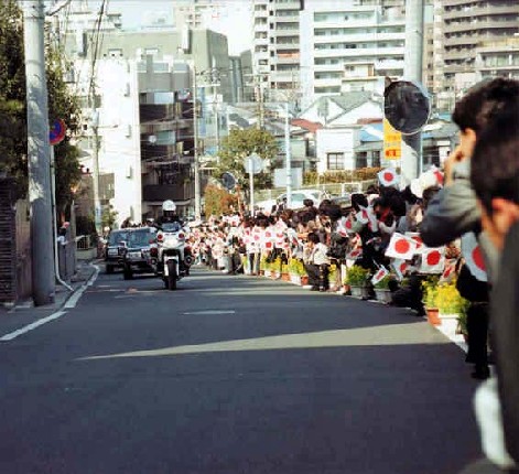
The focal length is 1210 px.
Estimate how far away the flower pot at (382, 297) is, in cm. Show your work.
Endpoints: (375, 296), (391, 296)
Actual size: about 23.8 cm
Apparent size = 391 - 375 = 16 px
Depth = focal length * actual size / apparent size = 1210 * 23.8 / 16 = 1799.9 cm
